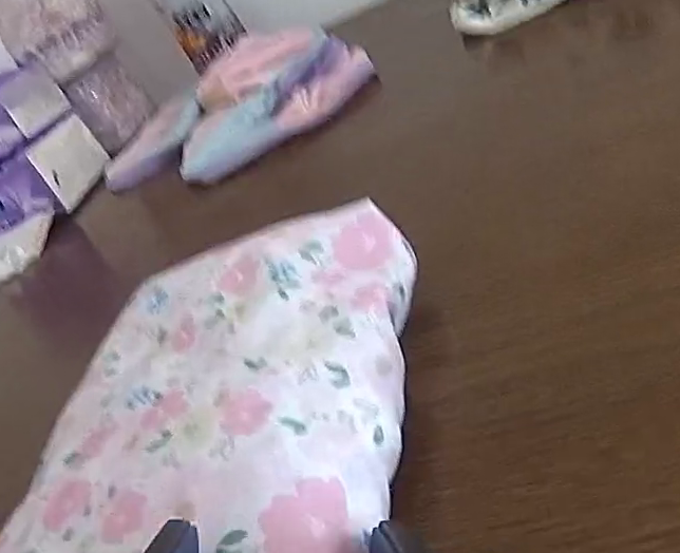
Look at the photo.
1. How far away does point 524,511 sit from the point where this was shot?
18.6 cm
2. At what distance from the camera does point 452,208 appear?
32.9 cm
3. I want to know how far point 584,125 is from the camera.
33.0 cm
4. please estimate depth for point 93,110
76.3 cm
